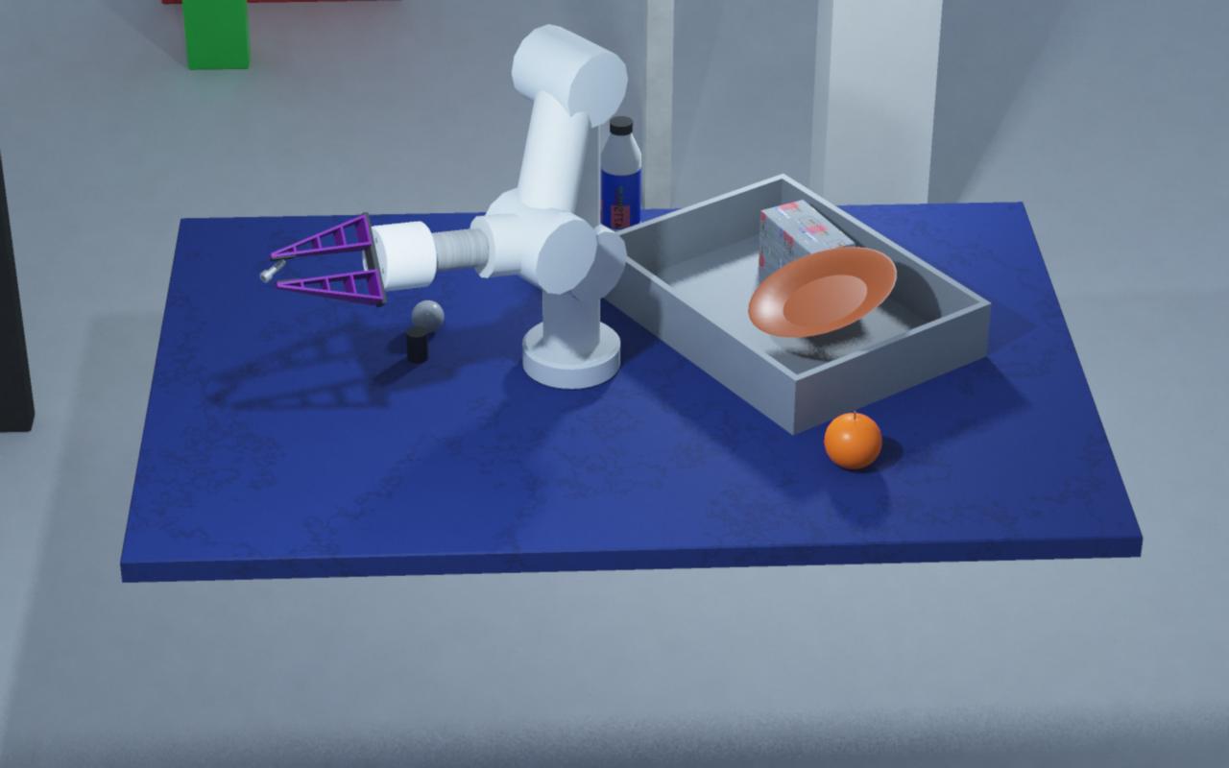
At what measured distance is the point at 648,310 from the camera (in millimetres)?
3345

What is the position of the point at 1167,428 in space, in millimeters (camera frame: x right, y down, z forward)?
(890, 72, 4396)

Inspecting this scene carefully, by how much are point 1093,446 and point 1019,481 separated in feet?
0.386

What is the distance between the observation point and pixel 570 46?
3047 mm

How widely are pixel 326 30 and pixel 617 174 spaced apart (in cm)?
226.9

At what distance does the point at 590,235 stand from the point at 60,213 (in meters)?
2.189

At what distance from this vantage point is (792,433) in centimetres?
316.5

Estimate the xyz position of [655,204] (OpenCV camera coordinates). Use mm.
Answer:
(74, -326, 4969)

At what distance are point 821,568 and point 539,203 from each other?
4.002 feet

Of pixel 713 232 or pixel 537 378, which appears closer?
pixel 537 378

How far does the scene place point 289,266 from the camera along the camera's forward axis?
348.8 centimetres

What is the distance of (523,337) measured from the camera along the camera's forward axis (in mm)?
3345

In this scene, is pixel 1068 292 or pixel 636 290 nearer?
pixel 636 290

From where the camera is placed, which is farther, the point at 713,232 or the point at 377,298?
the point at 713,232

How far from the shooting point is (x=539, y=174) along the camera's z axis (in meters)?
3.029

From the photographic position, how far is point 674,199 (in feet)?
16.517

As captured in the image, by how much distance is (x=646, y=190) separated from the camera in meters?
4.953

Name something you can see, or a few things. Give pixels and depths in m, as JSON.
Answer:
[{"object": "plate", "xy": [822, 292], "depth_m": 3.299}, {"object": "ball", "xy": [427, 316], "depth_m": 3.327}]
